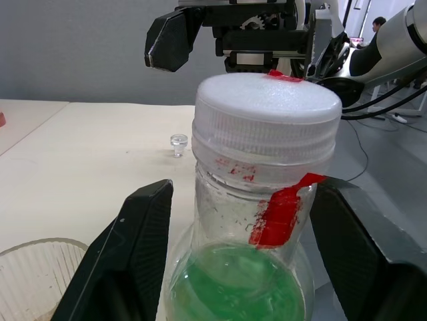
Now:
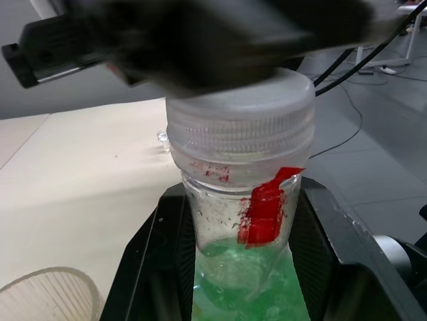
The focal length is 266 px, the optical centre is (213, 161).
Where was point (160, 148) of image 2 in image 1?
[170, 152]
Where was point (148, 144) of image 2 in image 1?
[160, 146]
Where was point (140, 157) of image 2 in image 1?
[150, 157]
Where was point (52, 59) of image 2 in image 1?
moved
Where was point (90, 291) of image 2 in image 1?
hidden
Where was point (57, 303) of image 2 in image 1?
[56, 274]
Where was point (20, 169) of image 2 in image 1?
[33, 148]
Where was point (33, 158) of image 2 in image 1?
[46, 140]
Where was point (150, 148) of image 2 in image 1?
[161, 150]
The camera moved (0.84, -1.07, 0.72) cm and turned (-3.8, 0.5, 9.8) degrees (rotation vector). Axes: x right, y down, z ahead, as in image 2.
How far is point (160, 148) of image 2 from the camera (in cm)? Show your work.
Same point in image 1: (170, 152)
Lens distortion: small
Without the rotation = (170, 152) rotated by (3.8, -0.5, -9.8) degrees = (165, 142)
Disparity in y = 142 - 148 = -6 px, too small to triangulate
Estimated depth ~ 43.0 cm
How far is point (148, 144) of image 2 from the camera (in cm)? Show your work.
Same point in image 1: (160, 146)
Lens distortion: small
Without the rotation = (160, 146) rotated by (3.8, -0.5, -9.8) degrees = (154, 138)
Disparity in x = 154 - 148 = 6 px, too small to triangulate
Estimated depth ~ 44.7 cm
